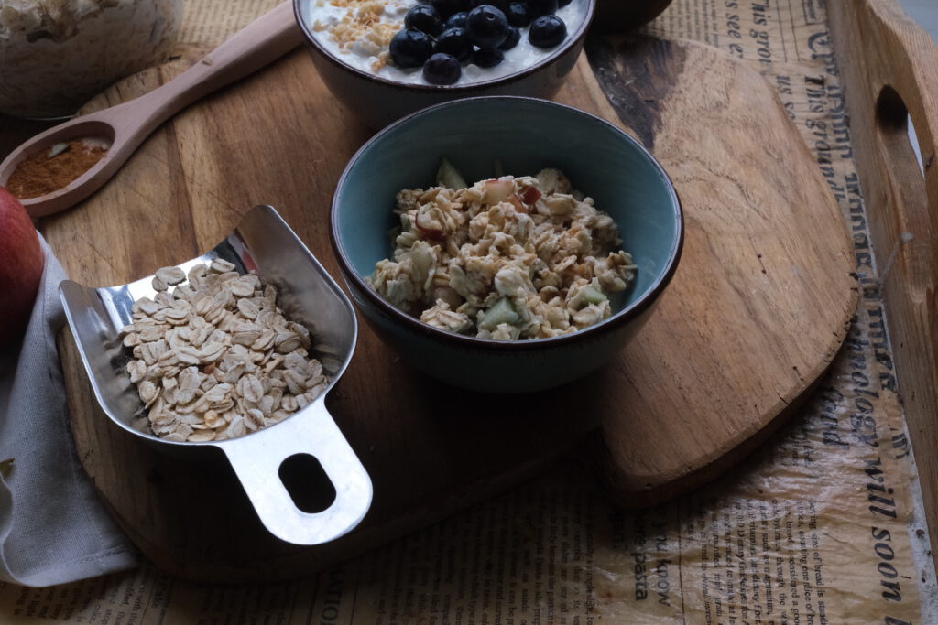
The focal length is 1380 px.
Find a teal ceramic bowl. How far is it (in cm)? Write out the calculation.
Position in the image: (517, 156)
Edges: (331, 218), (680, 237)
Apparent span = sqrt((680 - 331)^2 + (237 - 218)^2) = 350 px
True span ≈ 12.3 cm
Depth = focal length * true span / apparent span = 1380 * 12.3 / 350 = 48.5 cm
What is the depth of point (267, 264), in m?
0.51
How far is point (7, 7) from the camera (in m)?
0.57
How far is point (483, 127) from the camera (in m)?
0.50
